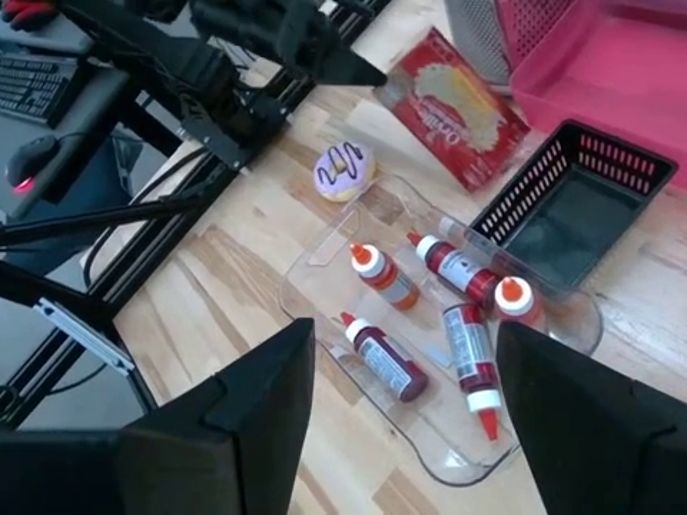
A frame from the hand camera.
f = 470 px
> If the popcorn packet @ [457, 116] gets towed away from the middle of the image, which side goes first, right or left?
right
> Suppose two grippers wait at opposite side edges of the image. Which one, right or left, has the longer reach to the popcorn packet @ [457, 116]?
left
